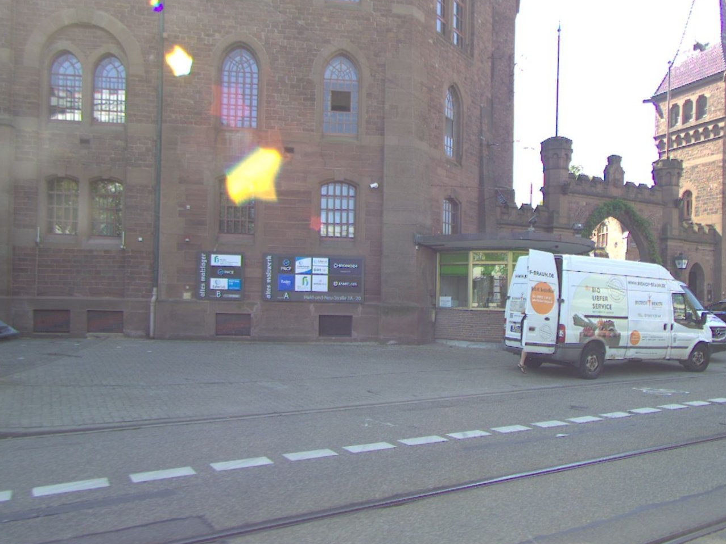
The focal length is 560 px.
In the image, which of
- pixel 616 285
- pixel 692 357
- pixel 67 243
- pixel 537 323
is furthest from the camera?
pixel 67 243

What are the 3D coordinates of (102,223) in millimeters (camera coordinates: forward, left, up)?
(16715, 7673, 1361)

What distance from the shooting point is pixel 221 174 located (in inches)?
662

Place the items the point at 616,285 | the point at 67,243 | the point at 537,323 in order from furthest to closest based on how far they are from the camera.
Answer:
the point at 67,243 > the point at 616,285 > the point at 537,323

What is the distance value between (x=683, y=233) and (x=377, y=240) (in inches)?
661

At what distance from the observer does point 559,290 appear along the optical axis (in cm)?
1170

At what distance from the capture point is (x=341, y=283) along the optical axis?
16772 mm

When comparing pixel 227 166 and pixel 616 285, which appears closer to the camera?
pixel 616 285

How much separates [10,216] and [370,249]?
10225mm

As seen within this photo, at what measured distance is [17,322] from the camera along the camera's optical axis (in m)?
15.9

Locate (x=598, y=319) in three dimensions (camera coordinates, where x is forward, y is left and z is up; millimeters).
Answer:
(12058, -5110, -991)

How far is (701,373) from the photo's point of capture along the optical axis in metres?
12.4

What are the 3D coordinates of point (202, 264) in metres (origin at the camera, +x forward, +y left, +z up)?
(16.33, 4.64, 0.21)

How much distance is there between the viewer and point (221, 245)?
16.5m

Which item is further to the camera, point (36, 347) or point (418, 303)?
point (418, 303)

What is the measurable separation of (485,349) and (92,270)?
11463 mm

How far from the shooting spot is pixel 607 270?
486 inches

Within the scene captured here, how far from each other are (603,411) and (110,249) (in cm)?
1403

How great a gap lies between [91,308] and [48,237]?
230 centimetres

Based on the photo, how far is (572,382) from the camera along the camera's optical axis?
35.0ft

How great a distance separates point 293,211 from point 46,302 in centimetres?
742

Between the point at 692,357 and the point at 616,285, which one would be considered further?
the point at 692,357

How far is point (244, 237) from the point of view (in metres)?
16.6
